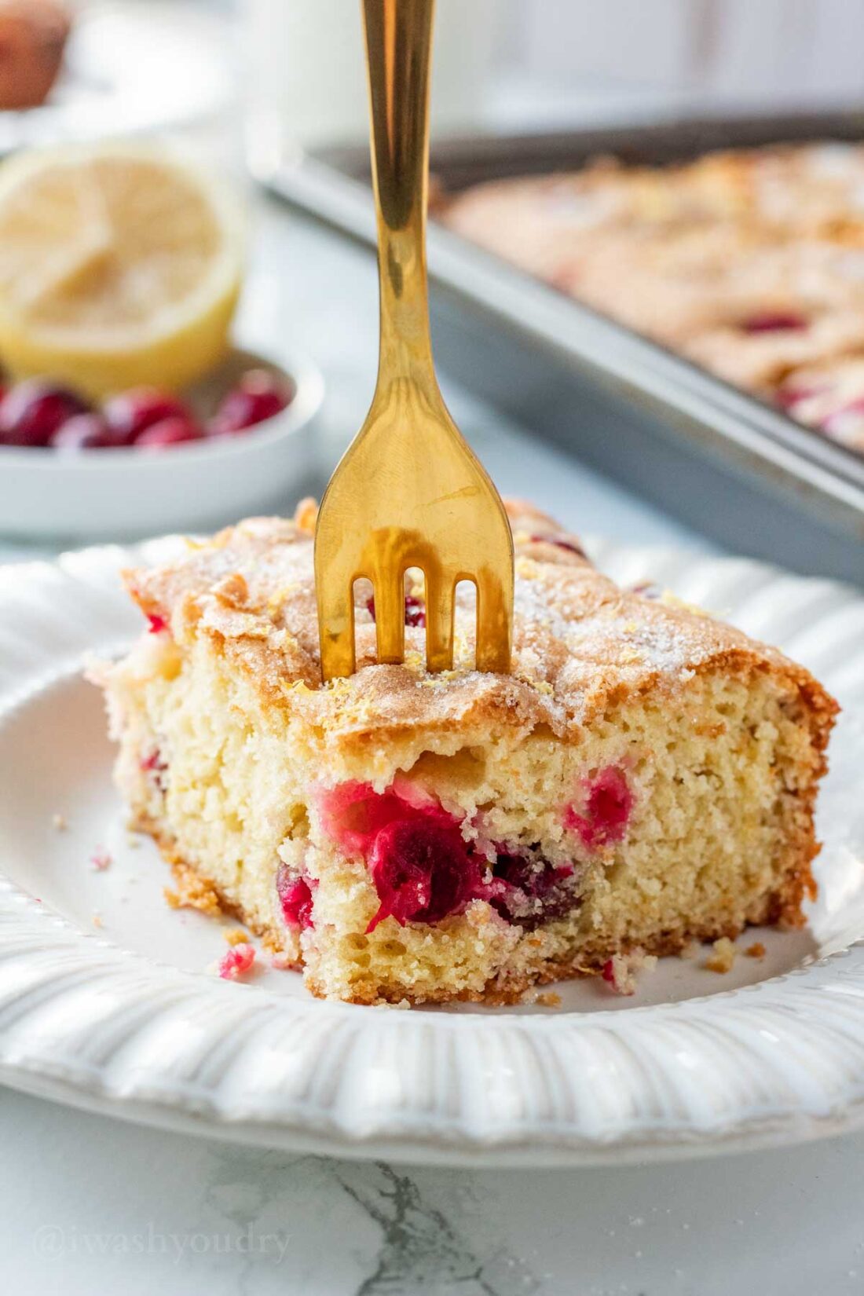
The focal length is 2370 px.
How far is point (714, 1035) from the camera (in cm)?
25.3
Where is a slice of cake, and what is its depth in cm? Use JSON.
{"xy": [466, 774], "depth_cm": 28.4}
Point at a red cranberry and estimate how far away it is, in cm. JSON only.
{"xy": [421, 871], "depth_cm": 28.3}
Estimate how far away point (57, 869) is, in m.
0.31
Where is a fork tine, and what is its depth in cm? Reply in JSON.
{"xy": [334, 614], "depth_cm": 28.6}
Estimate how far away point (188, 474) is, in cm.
42.0
